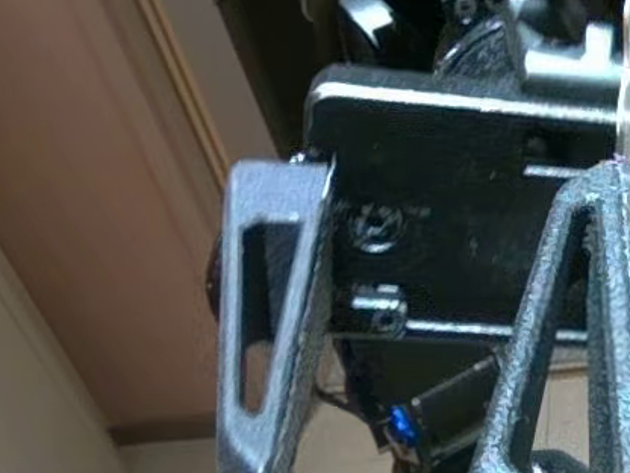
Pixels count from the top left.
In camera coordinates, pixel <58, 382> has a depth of 5 feet.
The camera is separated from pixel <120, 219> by 5 feet.
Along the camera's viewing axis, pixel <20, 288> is 5 feet out.
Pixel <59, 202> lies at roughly 5 feet from the camera.
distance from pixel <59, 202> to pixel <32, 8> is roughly 1 foot
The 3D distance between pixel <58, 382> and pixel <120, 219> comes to 1 foot.
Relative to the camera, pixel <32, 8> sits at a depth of 4 feet.
